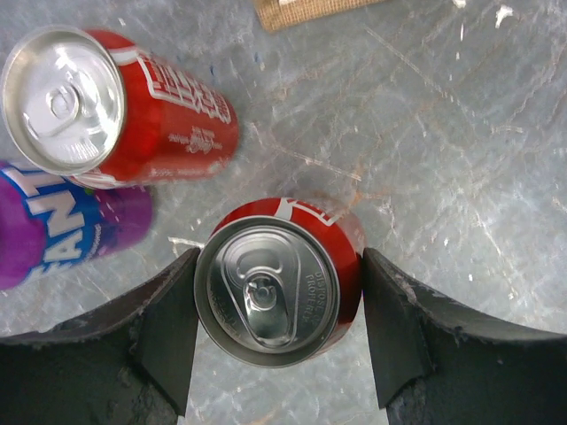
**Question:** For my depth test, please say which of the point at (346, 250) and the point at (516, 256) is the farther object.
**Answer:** point at (516, 256)

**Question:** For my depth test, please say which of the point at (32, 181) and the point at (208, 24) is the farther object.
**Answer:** point at (208, 24)

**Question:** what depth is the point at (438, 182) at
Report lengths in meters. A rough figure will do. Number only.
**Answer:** 0.21

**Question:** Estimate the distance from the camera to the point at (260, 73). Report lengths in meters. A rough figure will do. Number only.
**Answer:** 0.23

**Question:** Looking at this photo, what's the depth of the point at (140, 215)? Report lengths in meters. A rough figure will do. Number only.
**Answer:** 0.23

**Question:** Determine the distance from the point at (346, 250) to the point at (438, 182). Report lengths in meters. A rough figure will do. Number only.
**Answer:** 0.12

